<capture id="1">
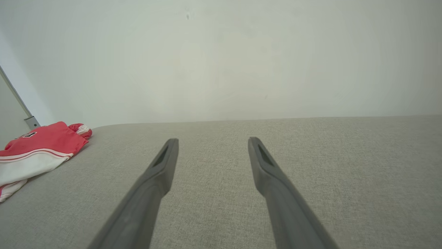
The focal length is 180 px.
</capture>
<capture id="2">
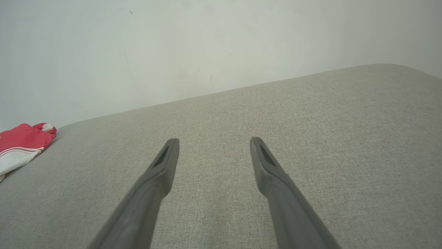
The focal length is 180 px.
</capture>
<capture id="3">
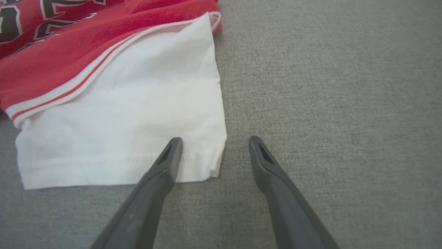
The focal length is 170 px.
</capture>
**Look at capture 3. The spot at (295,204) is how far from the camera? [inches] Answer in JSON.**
{"estimate_in": 2.6}

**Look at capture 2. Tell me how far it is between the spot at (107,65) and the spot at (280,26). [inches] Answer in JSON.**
{"estimate_in": 23.0}

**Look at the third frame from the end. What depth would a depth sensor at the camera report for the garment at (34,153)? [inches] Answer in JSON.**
{"estimate_in": 13.3}

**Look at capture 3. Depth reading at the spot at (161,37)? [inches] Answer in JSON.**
{"estimate_in": 5.0}

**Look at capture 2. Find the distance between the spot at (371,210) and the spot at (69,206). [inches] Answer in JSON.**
{"estimate_in": 13.9}

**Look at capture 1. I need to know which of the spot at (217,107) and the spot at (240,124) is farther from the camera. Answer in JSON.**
{"estimate": "spot at (217,107)"}

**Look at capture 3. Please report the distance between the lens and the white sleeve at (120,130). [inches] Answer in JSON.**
{"estimate_in": 4.4}

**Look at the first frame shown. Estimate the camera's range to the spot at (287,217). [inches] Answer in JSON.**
{"estimate_in": 2.4}

